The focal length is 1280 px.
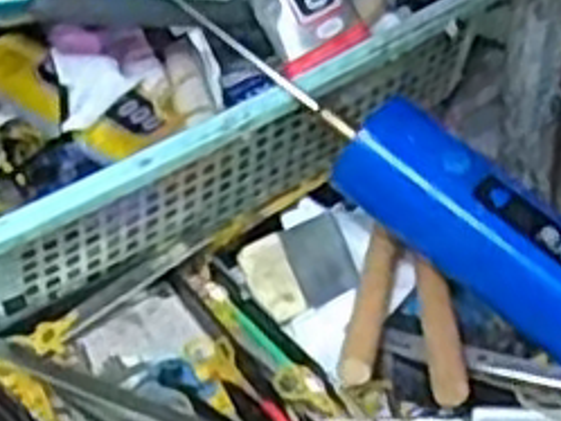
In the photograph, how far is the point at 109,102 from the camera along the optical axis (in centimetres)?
50.1

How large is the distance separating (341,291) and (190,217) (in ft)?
0.208

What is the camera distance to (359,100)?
1.644 feet

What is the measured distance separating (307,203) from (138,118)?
7.5 centimetres

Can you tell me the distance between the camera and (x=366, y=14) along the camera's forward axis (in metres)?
0.523

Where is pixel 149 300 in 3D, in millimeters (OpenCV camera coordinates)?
(-49, 34, 481)

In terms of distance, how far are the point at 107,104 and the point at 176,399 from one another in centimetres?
12.6

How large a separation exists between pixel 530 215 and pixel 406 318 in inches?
2.27

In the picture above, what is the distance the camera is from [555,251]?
0.424 metres

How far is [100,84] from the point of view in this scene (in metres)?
0.504

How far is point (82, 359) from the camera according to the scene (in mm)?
464

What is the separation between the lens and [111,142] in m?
0.496

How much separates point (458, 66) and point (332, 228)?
9.7 centimetres

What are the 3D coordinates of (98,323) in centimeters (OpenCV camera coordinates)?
(-6.7, 4.1, 47.4)

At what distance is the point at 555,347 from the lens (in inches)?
17.01

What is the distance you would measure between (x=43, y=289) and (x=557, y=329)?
180 mm

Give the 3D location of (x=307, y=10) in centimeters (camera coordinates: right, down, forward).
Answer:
(1.0, -7.7, 48.8)

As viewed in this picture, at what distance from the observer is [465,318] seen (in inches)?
18.37
